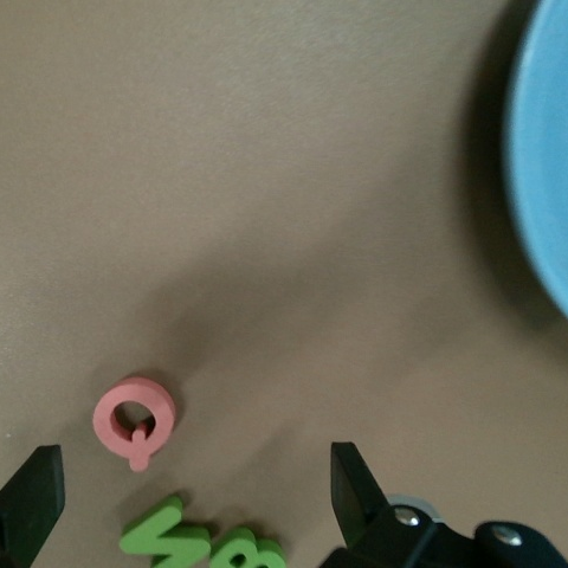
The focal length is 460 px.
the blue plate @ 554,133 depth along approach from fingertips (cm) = 2.0
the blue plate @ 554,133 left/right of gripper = right
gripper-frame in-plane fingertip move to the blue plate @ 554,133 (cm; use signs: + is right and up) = (13.4, 11.6)
